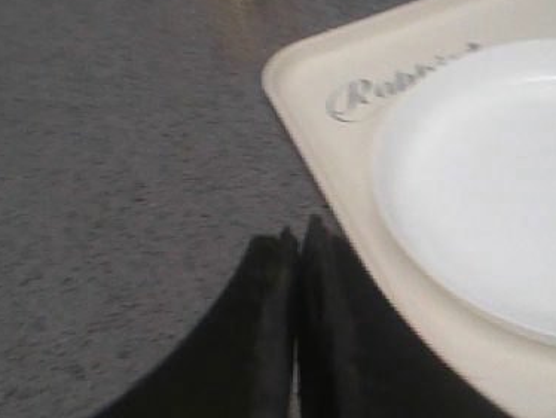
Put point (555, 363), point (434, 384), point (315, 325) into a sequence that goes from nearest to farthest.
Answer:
point (434, 384) → point (315, 325) → point (555, 363)

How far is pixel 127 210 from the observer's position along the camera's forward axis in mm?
383

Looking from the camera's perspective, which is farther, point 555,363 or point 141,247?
point 141,247

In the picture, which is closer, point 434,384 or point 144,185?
point 434,384

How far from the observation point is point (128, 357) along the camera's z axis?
1.058 feet

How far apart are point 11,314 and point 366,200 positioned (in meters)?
0.174

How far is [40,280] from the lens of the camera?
0.361 meters

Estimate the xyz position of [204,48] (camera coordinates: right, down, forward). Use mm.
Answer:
(-49, -105, 473)

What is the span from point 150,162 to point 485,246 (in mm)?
185

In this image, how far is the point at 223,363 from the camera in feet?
0.267

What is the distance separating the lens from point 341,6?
0.480m

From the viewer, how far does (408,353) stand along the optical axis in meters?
0.086

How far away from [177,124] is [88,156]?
0.053 m

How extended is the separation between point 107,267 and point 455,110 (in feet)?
0.638

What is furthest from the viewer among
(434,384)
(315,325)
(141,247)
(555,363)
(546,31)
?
(546,31)

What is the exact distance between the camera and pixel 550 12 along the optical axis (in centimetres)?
43.3

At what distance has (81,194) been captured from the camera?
1.305ft

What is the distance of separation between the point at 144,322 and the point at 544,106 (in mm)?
229

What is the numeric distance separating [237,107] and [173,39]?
9.3 cm

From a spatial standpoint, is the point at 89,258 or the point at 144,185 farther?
the point at 144,185

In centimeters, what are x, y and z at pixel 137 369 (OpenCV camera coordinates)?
(-5.8, 6.6, 31.8)

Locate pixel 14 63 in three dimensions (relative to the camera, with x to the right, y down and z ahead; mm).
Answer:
(-180, -99, 497)

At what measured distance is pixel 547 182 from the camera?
0.344 m
